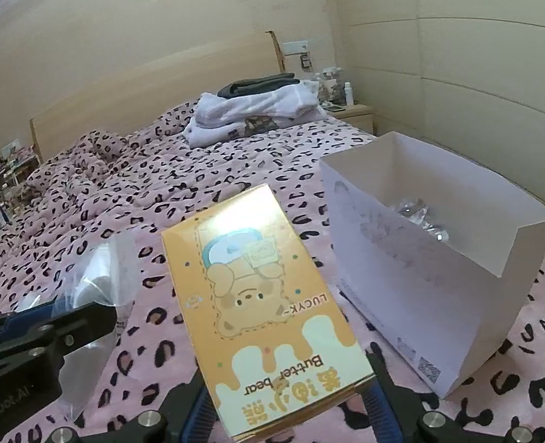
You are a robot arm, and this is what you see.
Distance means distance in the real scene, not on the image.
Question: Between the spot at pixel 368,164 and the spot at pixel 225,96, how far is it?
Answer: Going straight from the spot at pixel 225,96 to the spot at pixel 368,164 covers 37.7 in.

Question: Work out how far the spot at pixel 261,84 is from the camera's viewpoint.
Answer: The distance from the camera to the spot at pixel 261,84 comes out to 43.7 in.

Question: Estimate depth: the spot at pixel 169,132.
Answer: The spot at pixel 169,132 has a depth from the camera of 51.4 in.

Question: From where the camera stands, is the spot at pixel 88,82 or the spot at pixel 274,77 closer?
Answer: Of the spot at pixel 88,82 and the spot at pixel 274,77, the lower depth value goes to the spot at pixel 274,77.

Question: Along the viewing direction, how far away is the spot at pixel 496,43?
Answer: By my estimate, the spot at pixel 496,43 is 29.5 in from the camera.

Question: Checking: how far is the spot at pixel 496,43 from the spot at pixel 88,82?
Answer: Measured in 3D, the distance from the spot at pixel 496,43 to the spot at pixel 88,82 is 80.3 in.

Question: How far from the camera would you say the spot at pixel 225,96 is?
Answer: The distance between the lens and the spot at pixel 225,96 is 44.4 in.

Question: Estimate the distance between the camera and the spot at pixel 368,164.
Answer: From where the picture was taken, the spot at pixel 368,164 is about 12.4 in away.

